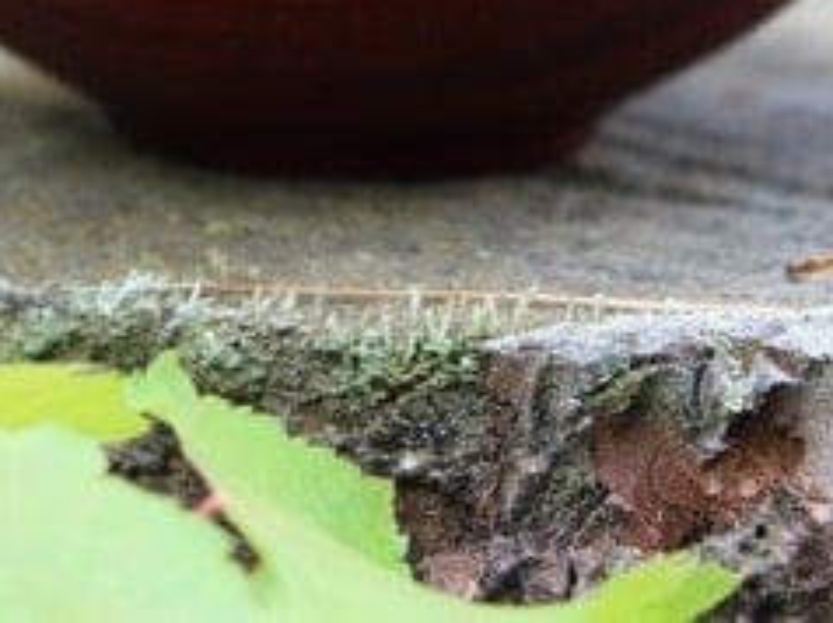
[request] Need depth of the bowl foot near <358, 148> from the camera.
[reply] Approximately 56.1 cm
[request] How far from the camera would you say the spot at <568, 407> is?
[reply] Approximately 49.5 cm
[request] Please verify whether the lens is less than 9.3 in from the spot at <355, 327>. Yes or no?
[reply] No
